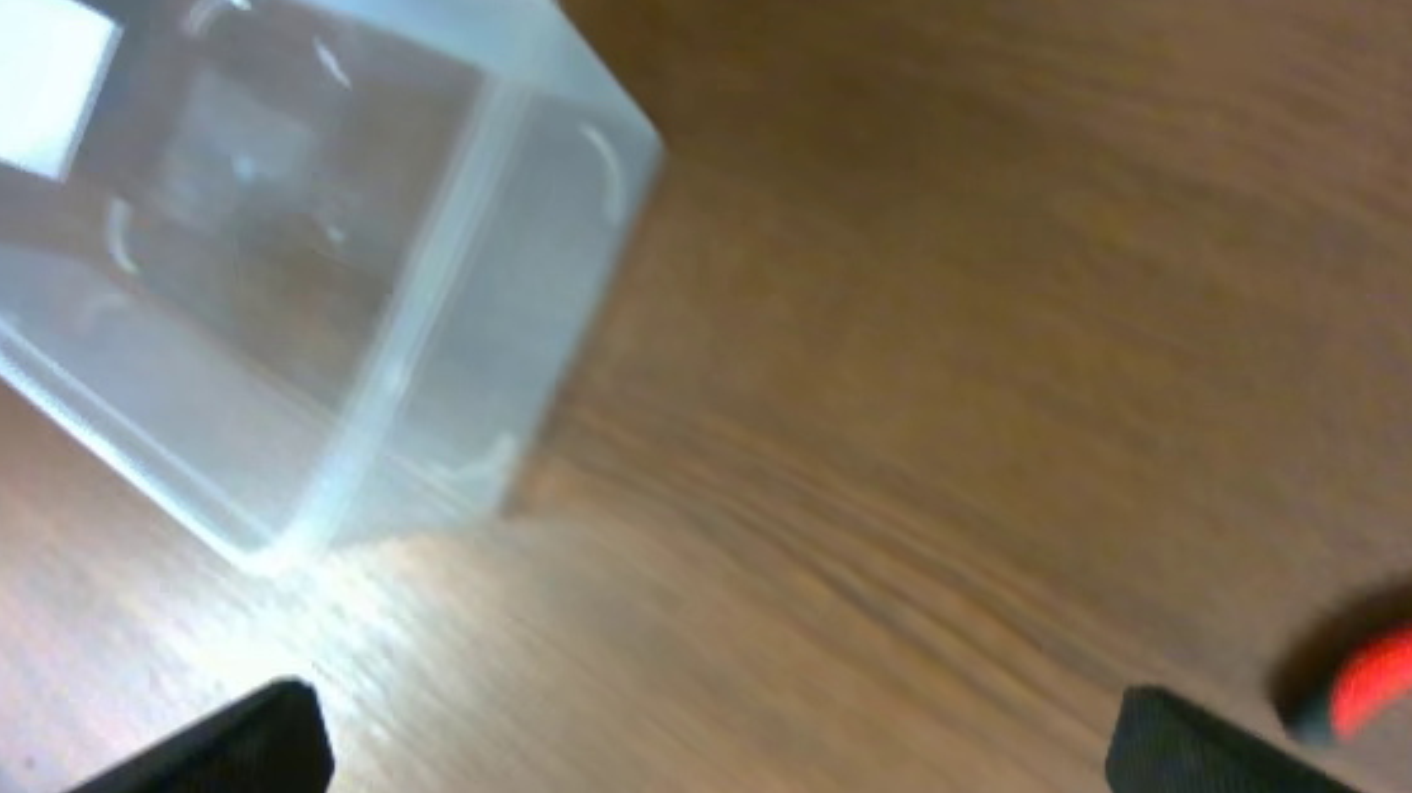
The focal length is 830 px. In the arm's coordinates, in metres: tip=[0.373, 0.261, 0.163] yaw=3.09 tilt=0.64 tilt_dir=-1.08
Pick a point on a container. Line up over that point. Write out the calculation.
Container: pixel (280, 176)
Going straight down, the gripper lands at: (911, 590)
Error right in the picture ~ -0.283 m
Error up in the picture ~ 0.177 m
Picture right, in the arm's axes = (cos(yaw), sin(yaw)) = (cos(3.09), sin(3.09)) = (-0.999, 0.052)
Picture up, in the arm's axes = (-sin(yaw), cos(yaw)) = (-0.052, -0.999)
Move = error right * picture right + error up * picture up = -0.283 * (-0.999, 0.052) + 0.177 * (-0.052, -0.999) = (0.274, -0.192) m
Target = tip + move = (0.373, 0.261) + (0.274, -0.192) = (0.647, 0.069) m
Distance to move = sqrt(0.274**2 + (-0.192)**2) = 0.335 m
Lined up already (within 0.02 m)? 0.335 >= 0.02, so no
